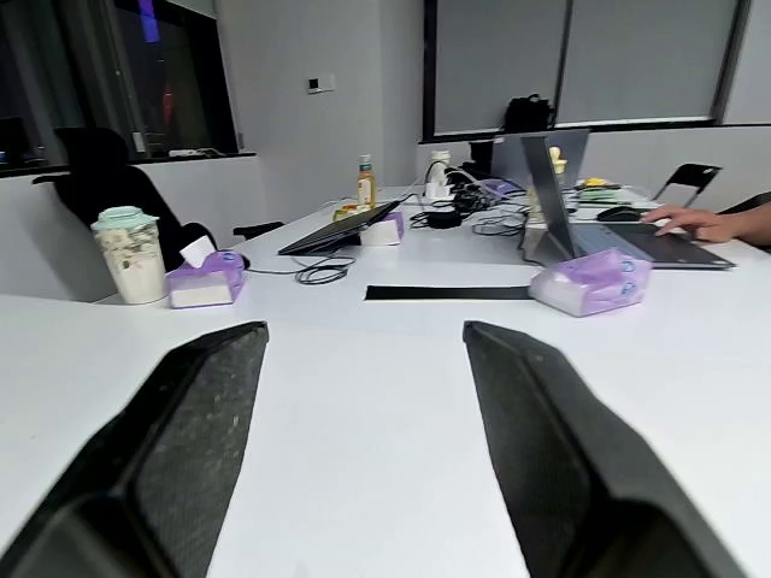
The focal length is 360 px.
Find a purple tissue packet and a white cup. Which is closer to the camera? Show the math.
Purple tissue packet: at (600, 282), depth ≈ 48.8 cm
White cup: at (124, 231), depth ≈ 57.1 cm
Depths: 48.8 < 57.1
Answer: purple tissue packet
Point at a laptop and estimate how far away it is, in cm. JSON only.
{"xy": [569, 240], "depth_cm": 66.8}
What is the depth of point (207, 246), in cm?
64.1
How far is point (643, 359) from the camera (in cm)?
40.1
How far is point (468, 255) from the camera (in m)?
0.784
